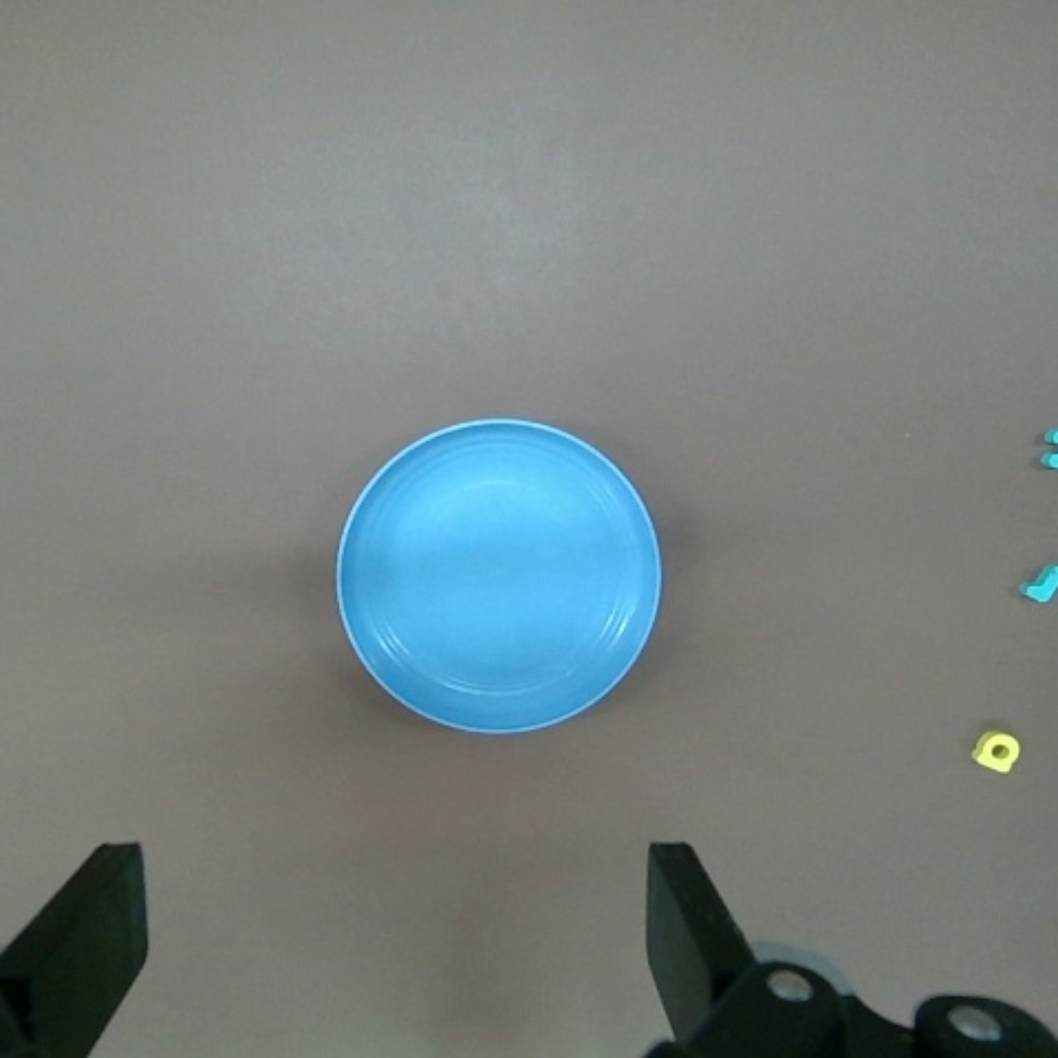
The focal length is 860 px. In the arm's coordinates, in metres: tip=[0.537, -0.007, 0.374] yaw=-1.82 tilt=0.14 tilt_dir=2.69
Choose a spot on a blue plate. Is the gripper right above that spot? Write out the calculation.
Blue plate: at (501, 576)
Where the gripper would land: (451, 503)
Offset right in the picture ≈ 0.031 m
Offset up in the picture ≈ -0.047 m
Picture right, in the arm's axes = (cos(yaw), sin(yaw)) = (cos(-1.82), sin(-1.82)) = (-0.247, -0.969)
Picture up, in the arm's axes = (-sin(yaw), cos(yaw)) = (0.969, -0.247)
Move = offset right · picture right + offset up · picture up = 0.031 · (-0.247, -0.969) + (-0.047) · (0.969, -0.247) = (-0.053, -0.018) m
New position = tip + move = (0.537, -0.007) + (-0.053, -0.018) = (0.484, -0.025) m
Distance to move = √((-0.053)² + (-0.018)²) = 0.056 m
Lined up (within 0.02 m)? 0.056 ≥ 0.02, so no
